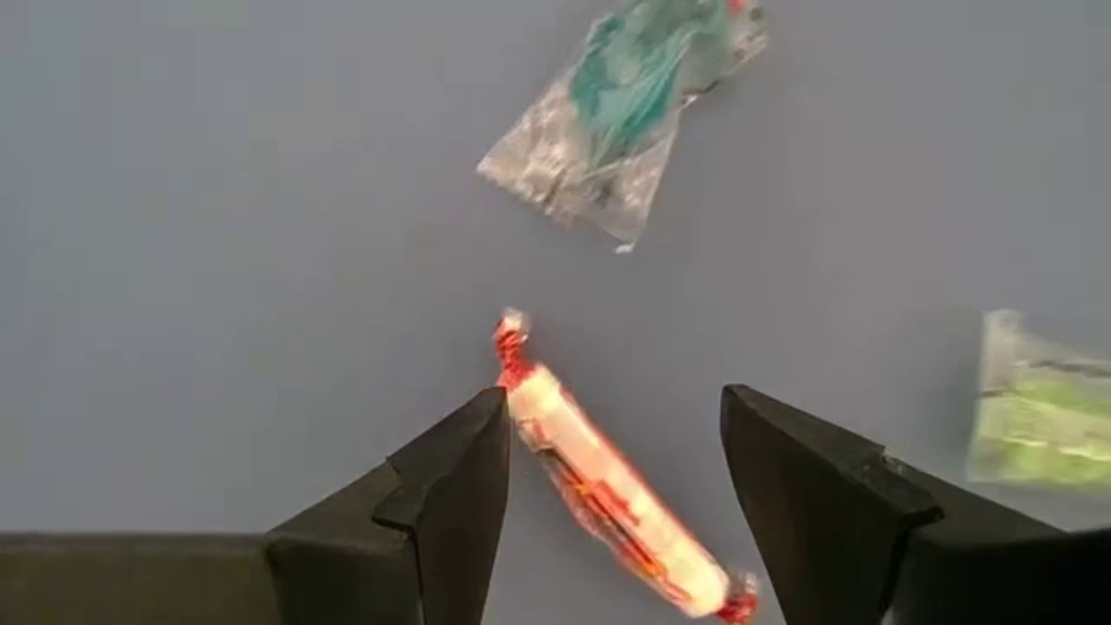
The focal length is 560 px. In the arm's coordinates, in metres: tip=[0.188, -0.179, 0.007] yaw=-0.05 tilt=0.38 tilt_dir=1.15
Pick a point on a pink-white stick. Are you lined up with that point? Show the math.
Pink-white stick: pixel (608, 495)
Going straight down, the gripper lands at: (597, 405)
Offset right in the picture ≈ 0.000 m
Offset up in the picture ≈ -0.017 m
Picture right, in the arm's axes = (cos(yaw), sin(yaw)) = (cos(-0.05), sin(-0.05)) = (0.999, -0.050)
Picture up, in the arm's axes = (-sin(yaw), cos(yaw)) = (0.050, 0.999)
Move = offset right × picture right + offset up × picture up = 0.000 × (0.999, -0.050) + (-0.017) × (0.050, 0.999) = (-0.001, -0.017) m
Target = tip + move = (0.188, -0.179) + (-0.001, -0.017) = (0.187, -0.196) m
Distance to move = √((-0.001)² + (-0.017)²) = 0.017 m
Lined up (within 0.02 m)? 0.017 < 0.02, so yes
